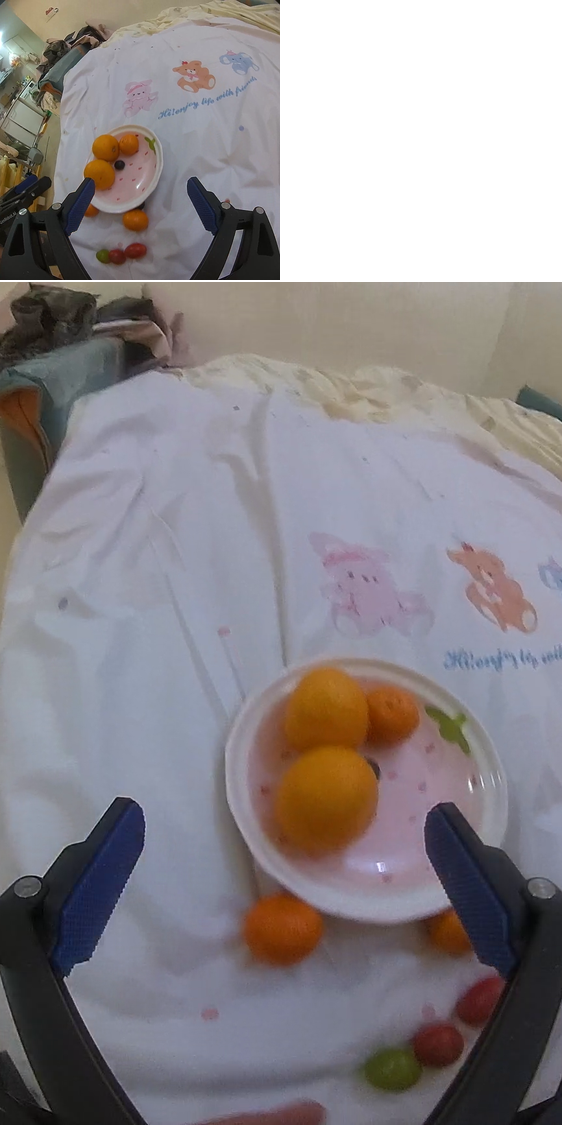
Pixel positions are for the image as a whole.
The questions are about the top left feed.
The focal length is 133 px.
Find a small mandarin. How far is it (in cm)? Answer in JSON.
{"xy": [128, 144], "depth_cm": 27.3}
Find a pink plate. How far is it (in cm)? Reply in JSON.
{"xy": [144, 183], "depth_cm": 24.0}
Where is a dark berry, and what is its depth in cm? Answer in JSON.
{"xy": [120, 165], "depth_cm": 27.8}
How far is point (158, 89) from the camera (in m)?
0.335
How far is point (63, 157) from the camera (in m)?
0.351
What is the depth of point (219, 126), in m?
0.219
